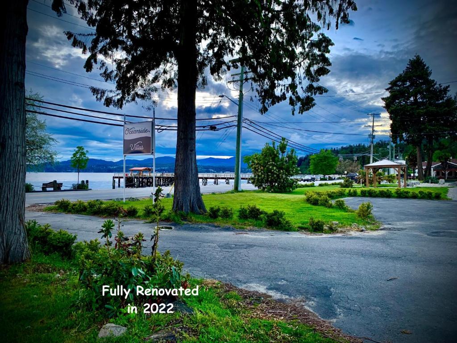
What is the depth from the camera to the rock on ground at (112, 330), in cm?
267.4
